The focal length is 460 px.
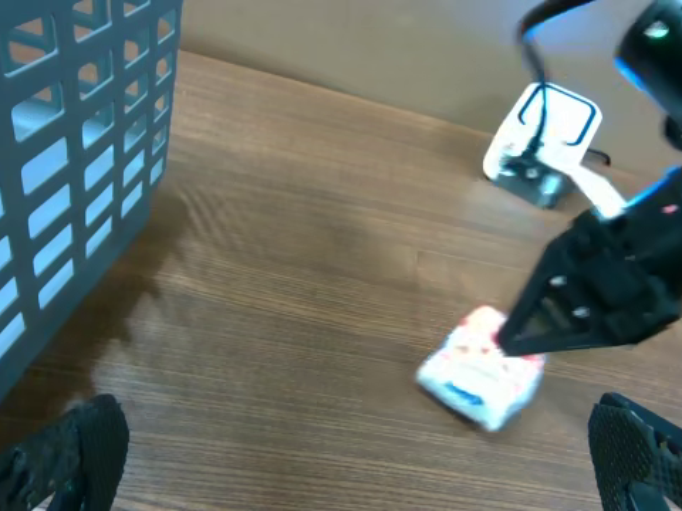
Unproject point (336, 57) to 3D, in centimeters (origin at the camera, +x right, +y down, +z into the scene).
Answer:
(-0.6, -24.4, 56.7)

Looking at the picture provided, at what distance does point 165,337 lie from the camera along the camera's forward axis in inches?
10.60

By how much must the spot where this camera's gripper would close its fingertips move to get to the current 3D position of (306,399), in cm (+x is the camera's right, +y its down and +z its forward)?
(-2.3, 4.7, 16.4)

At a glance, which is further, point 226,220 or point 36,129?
point 226,220

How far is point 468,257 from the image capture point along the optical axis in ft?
1.280

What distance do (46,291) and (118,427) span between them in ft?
0.530

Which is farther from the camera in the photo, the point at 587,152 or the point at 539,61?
the point at 587,152

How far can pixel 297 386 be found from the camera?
0.866ft

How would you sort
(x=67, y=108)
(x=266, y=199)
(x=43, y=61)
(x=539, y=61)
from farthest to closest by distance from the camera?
(x=539, y=61) → (x=266, y=199) → (x=67, y=108) → (x=43, y=61)

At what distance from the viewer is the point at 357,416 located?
0.846ft

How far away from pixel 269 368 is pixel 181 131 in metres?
0.268

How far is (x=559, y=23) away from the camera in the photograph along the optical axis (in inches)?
20.25

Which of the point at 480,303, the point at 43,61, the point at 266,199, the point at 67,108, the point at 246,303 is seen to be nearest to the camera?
the point at 43,61

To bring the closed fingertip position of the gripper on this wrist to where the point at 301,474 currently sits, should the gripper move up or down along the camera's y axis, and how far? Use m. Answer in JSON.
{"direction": "down", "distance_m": 0.074}

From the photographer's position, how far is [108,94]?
0.199 m

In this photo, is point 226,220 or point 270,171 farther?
point 270,171

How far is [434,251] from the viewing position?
1.263 ft

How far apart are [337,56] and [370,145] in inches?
5.77

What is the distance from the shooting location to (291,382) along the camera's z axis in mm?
265

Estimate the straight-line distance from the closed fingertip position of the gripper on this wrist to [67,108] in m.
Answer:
0.155

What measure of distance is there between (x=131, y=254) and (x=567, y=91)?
0.482 metres

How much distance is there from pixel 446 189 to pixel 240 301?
25.8 cm

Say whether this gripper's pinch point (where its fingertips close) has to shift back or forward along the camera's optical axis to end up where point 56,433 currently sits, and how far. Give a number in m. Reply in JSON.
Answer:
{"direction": "back", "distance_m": 0.018}

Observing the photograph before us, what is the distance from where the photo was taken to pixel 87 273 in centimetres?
25.8

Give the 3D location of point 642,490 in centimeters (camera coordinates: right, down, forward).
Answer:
(5.3, 4.1, 7.8)

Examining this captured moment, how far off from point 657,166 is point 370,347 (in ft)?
1.831

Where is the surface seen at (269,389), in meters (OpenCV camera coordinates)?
(-0.040, 0.075, 0.259)
